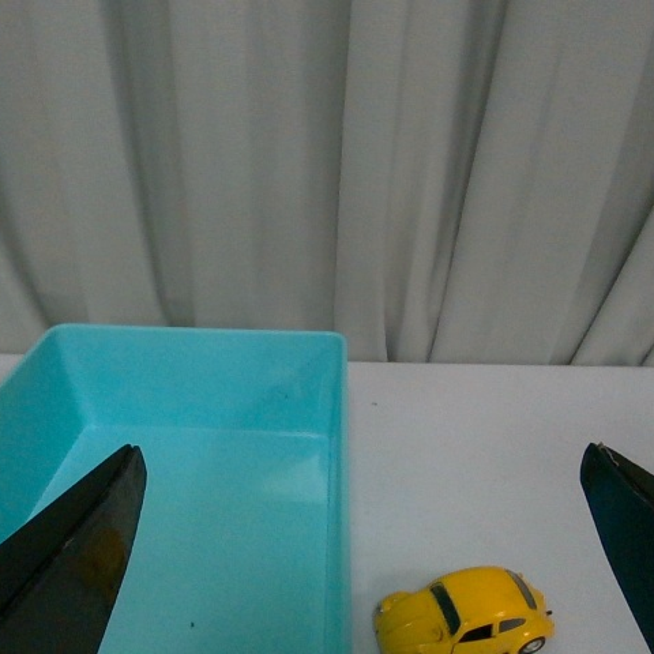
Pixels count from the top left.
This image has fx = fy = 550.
Question: Which way should the camera turn, left or right, for the toy to leave the frame before whatever is at the centre of the current view does?
Answer: left

Question: For a grab at the centre of this view, which way would the grab be too far relative to the toy, right or left?
Answer: left

